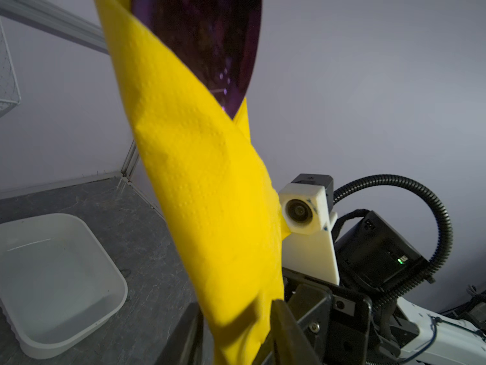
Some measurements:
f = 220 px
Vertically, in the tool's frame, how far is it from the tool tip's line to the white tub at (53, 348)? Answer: 0.246 meters down
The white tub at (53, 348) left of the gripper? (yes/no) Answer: Yes
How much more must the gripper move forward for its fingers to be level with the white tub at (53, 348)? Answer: 0.128 meters
